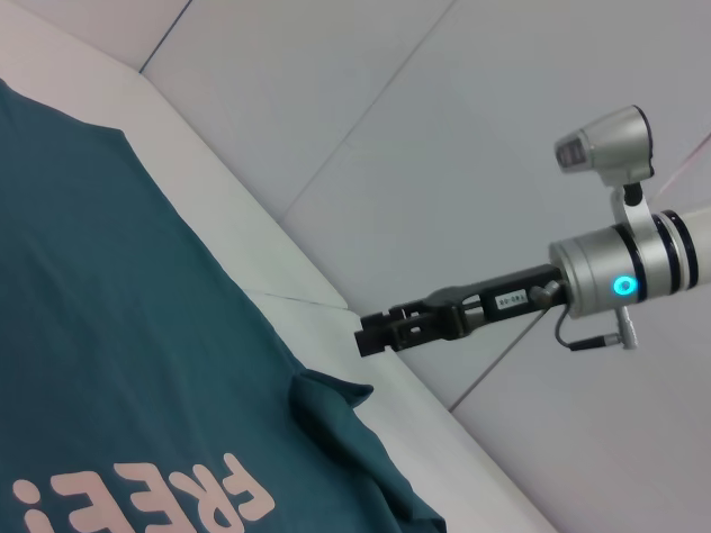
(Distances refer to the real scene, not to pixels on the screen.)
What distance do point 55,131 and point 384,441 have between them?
43.7cm

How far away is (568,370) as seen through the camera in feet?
2.725

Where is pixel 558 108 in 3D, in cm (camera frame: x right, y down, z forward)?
(24.7, -19.3, 84.6)

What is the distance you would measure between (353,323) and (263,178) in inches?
11.41

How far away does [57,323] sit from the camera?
1.397 feet

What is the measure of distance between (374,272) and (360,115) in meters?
0.224

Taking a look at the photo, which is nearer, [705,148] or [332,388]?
[332,388]

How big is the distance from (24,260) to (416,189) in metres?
0.568

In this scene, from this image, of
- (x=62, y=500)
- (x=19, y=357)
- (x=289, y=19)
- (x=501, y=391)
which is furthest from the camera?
(x=289, y=19)

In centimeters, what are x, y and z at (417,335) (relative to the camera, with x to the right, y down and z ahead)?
(5.0, 5.6, 55.2)

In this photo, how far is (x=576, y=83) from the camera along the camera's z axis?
0.837 metres

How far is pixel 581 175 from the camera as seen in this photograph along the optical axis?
0.832 m

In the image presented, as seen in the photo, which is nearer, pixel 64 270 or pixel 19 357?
pixel 19 357

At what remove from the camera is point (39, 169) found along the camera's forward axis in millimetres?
582

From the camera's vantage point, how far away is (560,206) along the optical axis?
84.2cm

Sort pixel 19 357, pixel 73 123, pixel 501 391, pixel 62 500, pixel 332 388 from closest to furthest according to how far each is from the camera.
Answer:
1. pixel 62 500
2. pixel 19 357
3. pixel 332 388
4. pixel 73 123
5. pixel 501 391

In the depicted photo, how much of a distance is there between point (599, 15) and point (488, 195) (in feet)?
0.802

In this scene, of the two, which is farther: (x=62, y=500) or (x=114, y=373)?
(x=114, y=373)

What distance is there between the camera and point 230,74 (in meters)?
1.072

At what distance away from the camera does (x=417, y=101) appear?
929 millimetres

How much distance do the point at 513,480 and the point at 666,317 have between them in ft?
0.871

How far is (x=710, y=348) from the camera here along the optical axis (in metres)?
0.766

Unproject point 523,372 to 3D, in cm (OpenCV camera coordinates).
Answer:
(20.8, 13.2, 85.3)
